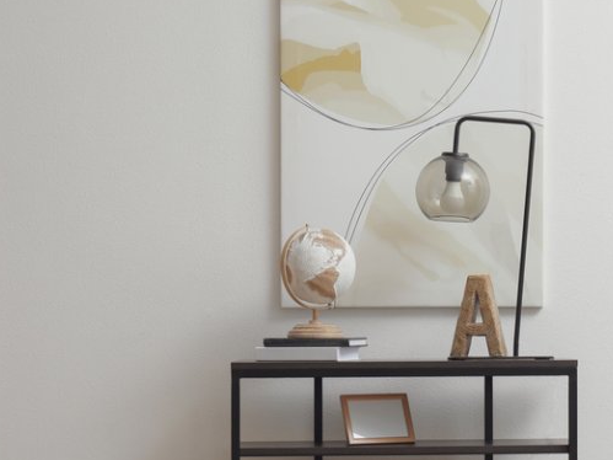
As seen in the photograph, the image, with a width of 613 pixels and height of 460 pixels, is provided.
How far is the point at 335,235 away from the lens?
131 inches

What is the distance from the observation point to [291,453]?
10.4 feet

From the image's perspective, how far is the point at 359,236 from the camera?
11.5ft

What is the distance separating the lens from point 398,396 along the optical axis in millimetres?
3376

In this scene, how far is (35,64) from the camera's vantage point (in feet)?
12.0

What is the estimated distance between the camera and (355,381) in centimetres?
353

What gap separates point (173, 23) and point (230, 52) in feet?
0.56

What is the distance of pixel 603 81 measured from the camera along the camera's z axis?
3.47 meters

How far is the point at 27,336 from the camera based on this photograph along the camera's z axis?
11.8ft

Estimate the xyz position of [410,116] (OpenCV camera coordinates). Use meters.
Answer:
(0.29, -0.31, 3.52)

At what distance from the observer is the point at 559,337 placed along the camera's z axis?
344 cm

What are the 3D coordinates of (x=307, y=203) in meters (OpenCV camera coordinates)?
(0.01, -0.07, 3.52)

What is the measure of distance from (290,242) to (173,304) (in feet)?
1.45

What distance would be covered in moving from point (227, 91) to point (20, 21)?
595 mm

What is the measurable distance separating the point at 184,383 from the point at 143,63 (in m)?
0.88

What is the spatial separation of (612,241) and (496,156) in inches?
15.4

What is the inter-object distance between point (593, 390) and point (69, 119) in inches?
63.4

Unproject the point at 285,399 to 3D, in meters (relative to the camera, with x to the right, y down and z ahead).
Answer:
(-0.06, 0.46, 3.52)
